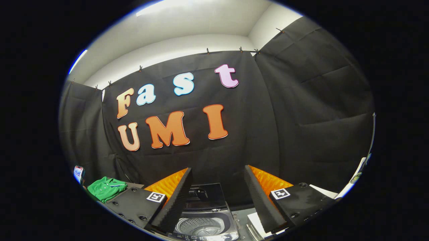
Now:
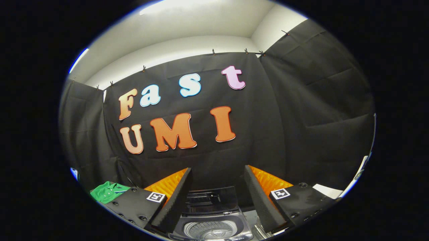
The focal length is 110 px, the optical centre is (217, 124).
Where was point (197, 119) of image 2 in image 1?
[190, 117]
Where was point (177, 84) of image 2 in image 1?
[172, 83]
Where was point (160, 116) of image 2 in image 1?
[155, 114]
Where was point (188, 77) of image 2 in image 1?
[182, 76]
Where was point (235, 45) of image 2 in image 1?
[232, 43]
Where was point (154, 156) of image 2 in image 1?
[149, 153]
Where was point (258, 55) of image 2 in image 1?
[253, 53]
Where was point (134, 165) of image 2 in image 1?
[131, 162]
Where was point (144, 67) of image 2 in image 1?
[141, 67]
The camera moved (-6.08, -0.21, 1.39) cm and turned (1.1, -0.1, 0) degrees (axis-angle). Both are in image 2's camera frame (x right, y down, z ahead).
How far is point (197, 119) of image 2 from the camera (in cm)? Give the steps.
Same point in image 1: (190, 117)
Lens distortion: small
Corrected for the turn = (190, 117) rotated by (-1.1, 0.1, 0) degrees = (190, 119)
Shift in x = 190 - 197 = -7 px, too small to triangulate
Depth by eye: about 88.0 cm
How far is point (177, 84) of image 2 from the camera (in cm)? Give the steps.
Same point in image 1: (172, 83)
Lens distortion: too large to triangulate
Depth by eye: about 94.1 cm
